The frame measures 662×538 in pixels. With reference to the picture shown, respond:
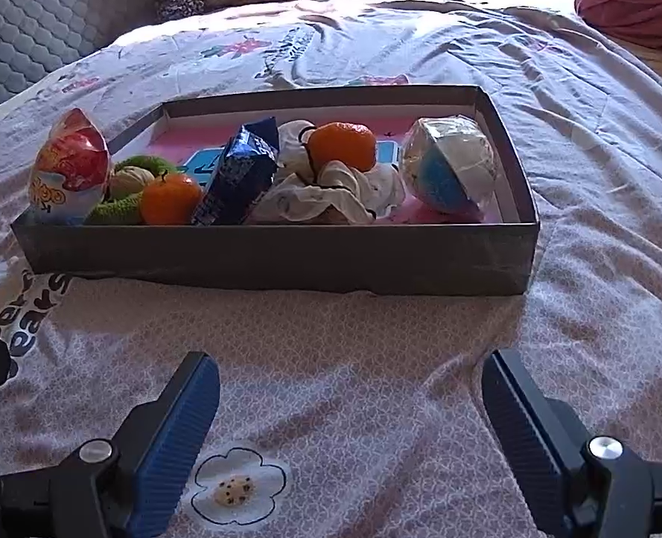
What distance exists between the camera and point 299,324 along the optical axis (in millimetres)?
200

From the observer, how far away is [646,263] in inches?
7.70

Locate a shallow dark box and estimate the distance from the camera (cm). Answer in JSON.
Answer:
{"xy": [284, 265], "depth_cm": 21.2}

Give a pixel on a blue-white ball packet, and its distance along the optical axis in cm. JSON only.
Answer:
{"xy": [452, 164], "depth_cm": 21.1}

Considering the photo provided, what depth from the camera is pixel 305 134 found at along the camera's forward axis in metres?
0.26

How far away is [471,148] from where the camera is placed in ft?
0.70

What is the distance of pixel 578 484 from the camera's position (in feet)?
0.22

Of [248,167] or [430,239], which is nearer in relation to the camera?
[430,239]

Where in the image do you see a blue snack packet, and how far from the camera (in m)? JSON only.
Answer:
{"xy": [240, 168], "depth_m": 0.215}

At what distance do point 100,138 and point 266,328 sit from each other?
0.496 ft

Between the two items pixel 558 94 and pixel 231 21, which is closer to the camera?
pixel 558 94

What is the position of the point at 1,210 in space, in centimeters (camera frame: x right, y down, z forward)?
(-28.9, -4.5, 32.2)

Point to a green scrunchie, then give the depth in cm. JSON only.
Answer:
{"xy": [128, 183], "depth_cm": 27.8}

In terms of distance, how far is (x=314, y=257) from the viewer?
207 mm

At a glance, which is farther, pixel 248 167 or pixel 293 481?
pixel 248 167

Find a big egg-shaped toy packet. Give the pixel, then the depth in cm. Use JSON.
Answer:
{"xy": [72, 168], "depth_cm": 22.2}

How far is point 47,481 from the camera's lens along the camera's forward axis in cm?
6.9

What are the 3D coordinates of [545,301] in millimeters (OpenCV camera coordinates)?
(97, 16, 192)

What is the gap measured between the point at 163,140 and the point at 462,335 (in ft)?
1.10

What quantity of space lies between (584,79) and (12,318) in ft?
1.90

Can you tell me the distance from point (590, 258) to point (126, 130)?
36.8cm

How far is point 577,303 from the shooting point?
0.613 ft
